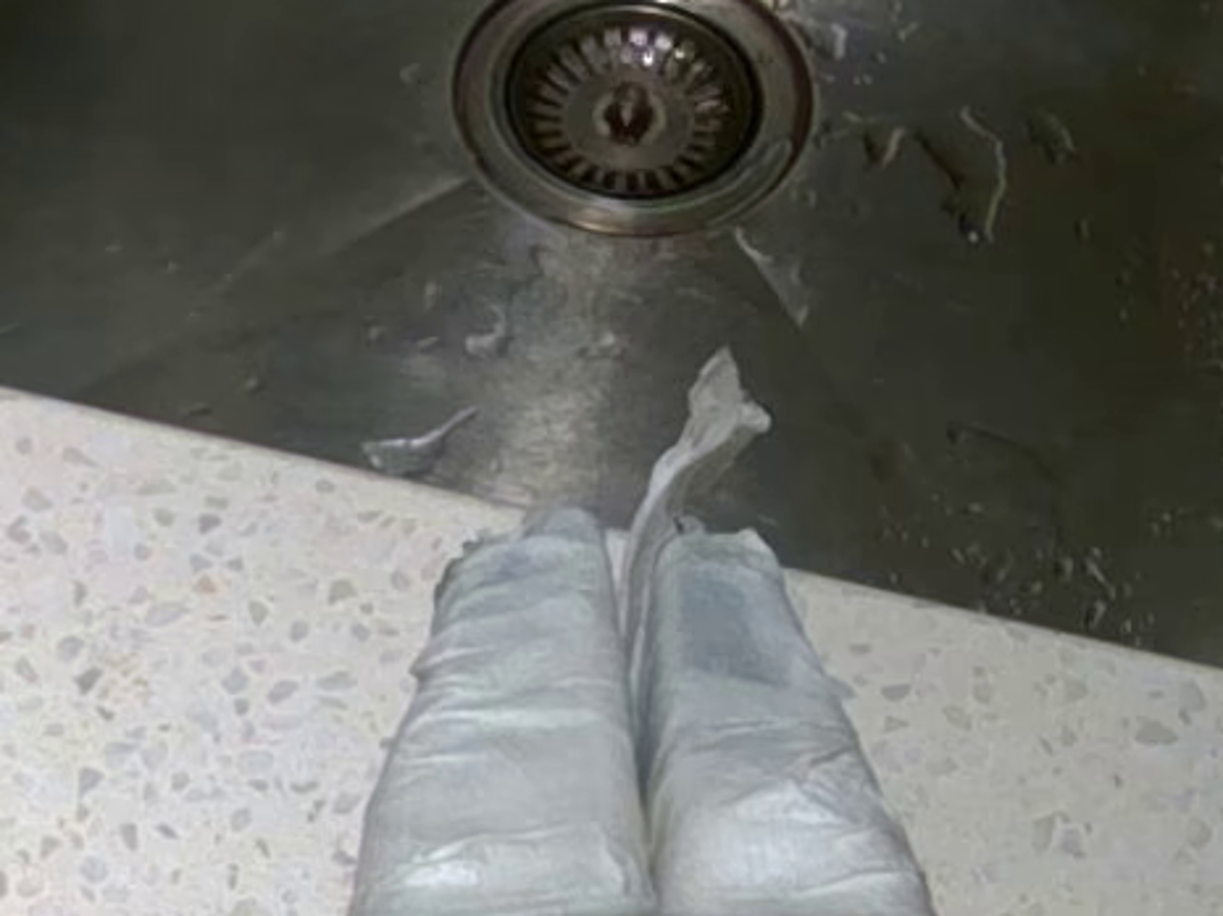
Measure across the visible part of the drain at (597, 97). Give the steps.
Physical span ≈ 11.5 cm
Opposite edges: (456, 97), (803, 97)
Apparent span = 803 − 456 = 347 px
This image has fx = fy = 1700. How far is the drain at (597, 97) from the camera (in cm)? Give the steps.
Distance from the camera = focal length × physical span / apparent span = 1700 × 11.5 / 347 = 56.3 cm
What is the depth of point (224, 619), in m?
0.233
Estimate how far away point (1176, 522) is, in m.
0.492
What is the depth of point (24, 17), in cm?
57.4
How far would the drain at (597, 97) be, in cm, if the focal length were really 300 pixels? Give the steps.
Distance from the camera = focal length × physical span / apparent span = 300 × 11.5 / 347 = 9.9 cm
